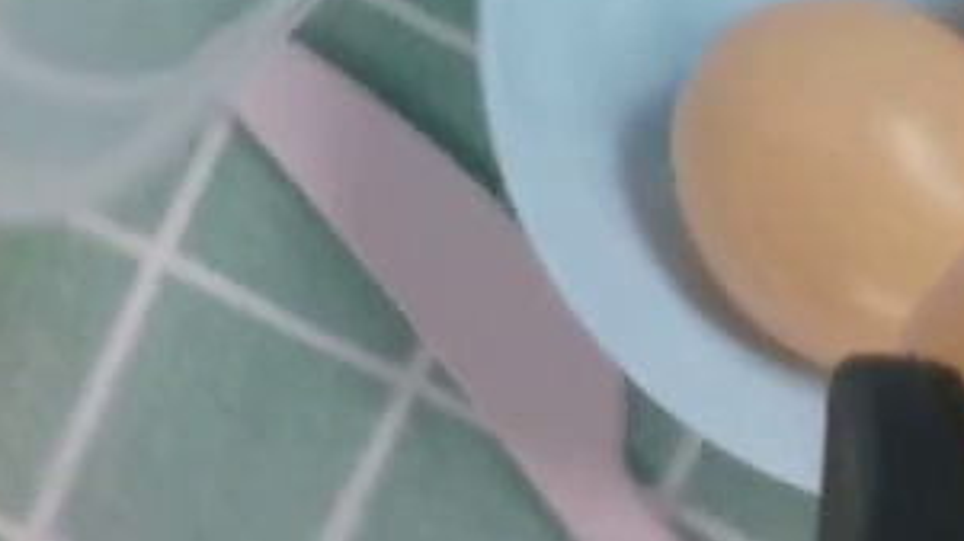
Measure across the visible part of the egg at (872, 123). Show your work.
Actual size ~ 4.3 cm
Opposite edges: (720, 283), (957, 36)
Size in pixels = sqrt((957 - 720)**2 + (283 - 36)**2) = 342 px
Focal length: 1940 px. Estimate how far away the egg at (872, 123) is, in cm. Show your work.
Depth = focal length * actual size / size in pixels = 1940 * 4.3 / 342 = 24.4 cm
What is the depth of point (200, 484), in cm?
29.1
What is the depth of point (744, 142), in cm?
23.7
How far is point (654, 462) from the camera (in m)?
0.280
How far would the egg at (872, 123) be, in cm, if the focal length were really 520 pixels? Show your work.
Depth = focal length * actual size / size in pixels = 520 * 4.3 / 342 = 6.5 cm
